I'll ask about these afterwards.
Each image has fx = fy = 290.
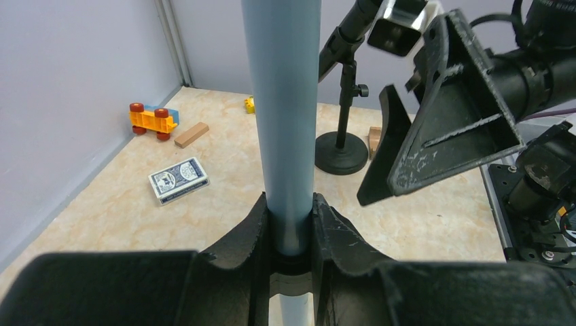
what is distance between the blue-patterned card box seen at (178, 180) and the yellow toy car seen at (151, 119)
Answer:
179 millimeters
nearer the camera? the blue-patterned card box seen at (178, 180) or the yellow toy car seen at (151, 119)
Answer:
the blue-patterned card box
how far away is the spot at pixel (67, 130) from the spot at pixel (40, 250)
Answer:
202 millimeters
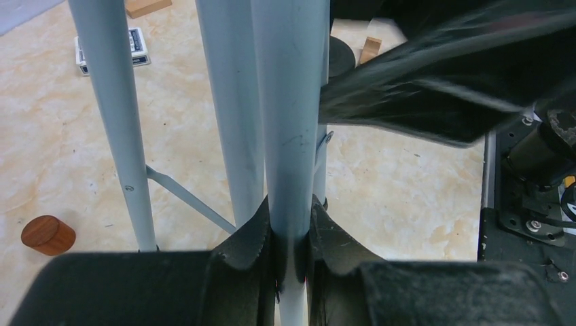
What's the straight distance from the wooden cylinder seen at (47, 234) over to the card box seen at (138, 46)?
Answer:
284 millimeters
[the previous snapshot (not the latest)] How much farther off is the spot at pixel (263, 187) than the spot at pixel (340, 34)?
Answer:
112 millimeters
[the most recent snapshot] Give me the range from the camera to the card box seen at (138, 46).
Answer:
419 millimeters
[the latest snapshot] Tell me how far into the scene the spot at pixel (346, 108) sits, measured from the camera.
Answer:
91 millimeters
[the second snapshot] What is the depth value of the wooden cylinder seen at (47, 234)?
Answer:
254 millimeters
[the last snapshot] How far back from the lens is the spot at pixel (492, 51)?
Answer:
87 millimeters
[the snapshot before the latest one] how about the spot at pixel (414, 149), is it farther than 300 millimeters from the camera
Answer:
no
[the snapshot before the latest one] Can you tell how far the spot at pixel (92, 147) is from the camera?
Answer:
562 millimeters
